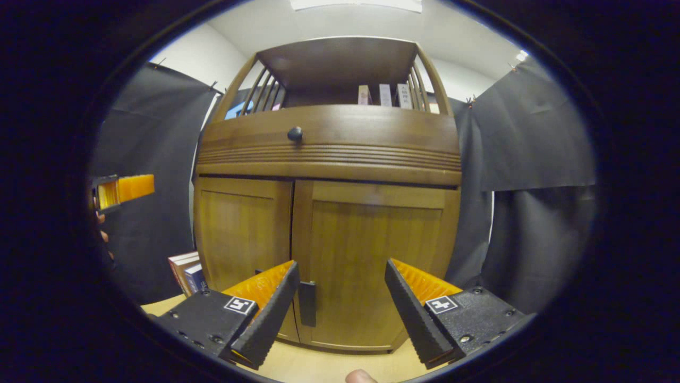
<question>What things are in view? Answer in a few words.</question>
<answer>Wooden cabinet, books, black curtains, gripper jaws</answer>
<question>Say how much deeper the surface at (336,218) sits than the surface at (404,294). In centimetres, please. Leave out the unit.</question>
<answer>15.4</answer>
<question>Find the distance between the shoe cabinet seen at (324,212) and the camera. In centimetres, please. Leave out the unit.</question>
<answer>24.9</answer>
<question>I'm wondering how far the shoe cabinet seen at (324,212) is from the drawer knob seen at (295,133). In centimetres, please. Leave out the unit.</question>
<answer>14.1</answer>
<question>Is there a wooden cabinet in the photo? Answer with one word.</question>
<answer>Yes</answer>
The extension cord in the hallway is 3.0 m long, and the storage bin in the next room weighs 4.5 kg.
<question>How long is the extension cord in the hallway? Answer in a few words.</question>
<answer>3.0 m</answer>
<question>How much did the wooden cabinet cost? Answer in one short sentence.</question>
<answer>I can't tell the cabinet's price from the photo.</answer>
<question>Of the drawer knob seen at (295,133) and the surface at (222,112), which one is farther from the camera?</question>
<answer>surface at (222,112)</answer>
